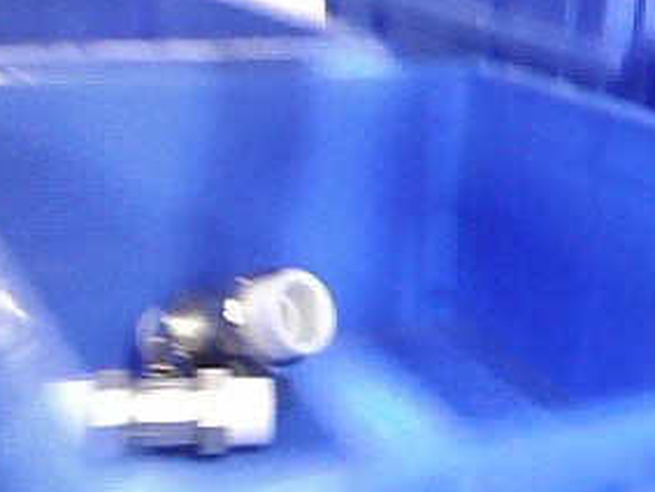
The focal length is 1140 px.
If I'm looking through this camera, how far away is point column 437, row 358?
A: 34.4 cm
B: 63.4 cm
B
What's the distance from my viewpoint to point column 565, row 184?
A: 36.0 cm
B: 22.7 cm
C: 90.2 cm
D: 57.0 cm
D
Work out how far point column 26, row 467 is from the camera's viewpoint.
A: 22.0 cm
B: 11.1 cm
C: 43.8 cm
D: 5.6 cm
A
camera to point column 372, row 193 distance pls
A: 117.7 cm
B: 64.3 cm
B
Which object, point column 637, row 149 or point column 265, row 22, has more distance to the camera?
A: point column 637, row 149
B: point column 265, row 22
B
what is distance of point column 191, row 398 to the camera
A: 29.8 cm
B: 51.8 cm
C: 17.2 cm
B
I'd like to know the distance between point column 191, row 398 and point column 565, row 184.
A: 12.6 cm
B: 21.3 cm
B
